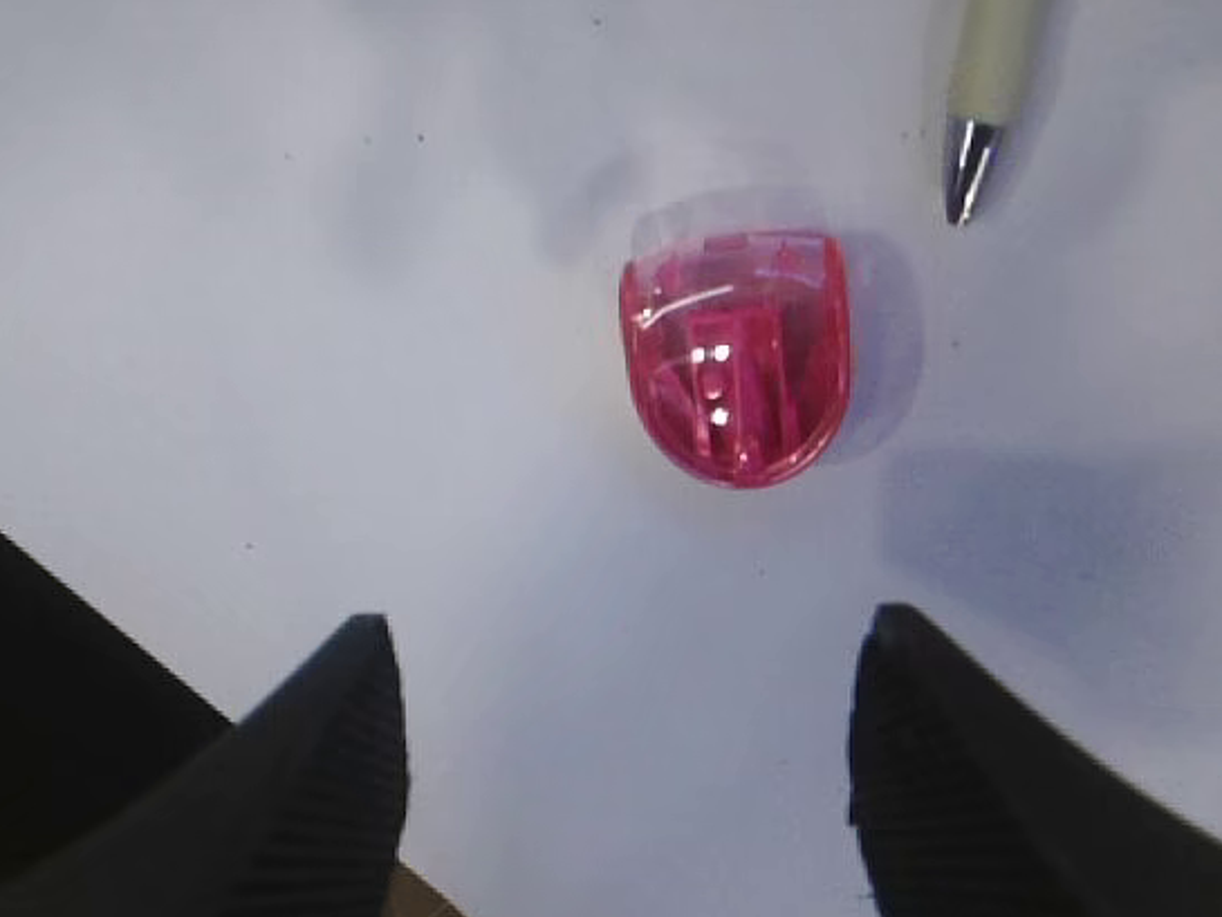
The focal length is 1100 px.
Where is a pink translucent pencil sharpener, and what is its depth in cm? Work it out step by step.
Pixel: (732, 317)
Endpoints: (729, 235), (747, 487)
Apparent span = √((747 - 729)² + (487 - 235)²) = 253 px
Physical span ≈ 4.2 cm
Distance = focal length × physical span / apparent span = 1100 × 4.2 / 253 = 18.3 cm
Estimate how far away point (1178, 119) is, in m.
0.173
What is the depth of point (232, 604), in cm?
22.9
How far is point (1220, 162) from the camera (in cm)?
17.3
